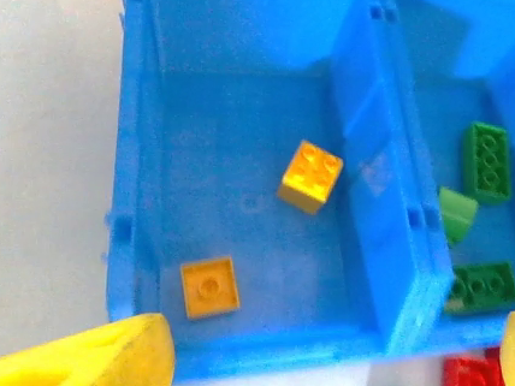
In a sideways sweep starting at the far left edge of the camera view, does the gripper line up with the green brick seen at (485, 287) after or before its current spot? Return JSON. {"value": "after"}
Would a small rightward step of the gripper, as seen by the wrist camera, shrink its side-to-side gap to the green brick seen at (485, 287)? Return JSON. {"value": "yes"}
